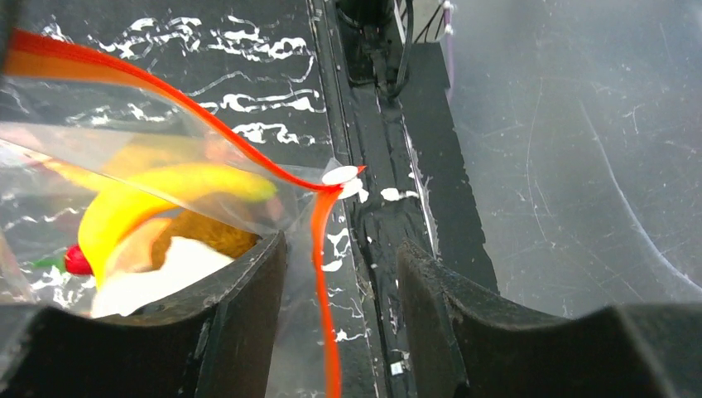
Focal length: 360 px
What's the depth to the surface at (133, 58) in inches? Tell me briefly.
About 15.5 inches from the camera.
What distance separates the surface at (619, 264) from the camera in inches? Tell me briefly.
Depth: 14.0 inches.
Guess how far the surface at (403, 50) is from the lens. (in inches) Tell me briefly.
It's roughly 16.0 inches from the lens.
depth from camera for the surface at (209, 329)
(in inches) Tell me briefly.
It's roughly 2.9 inches from the lens.
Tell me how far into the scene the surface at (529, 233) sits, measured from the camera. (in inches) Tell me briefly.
About 14.2 inches from the camera.
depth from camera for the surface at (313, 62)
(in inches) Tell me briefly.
The depth is 15.9 inches.
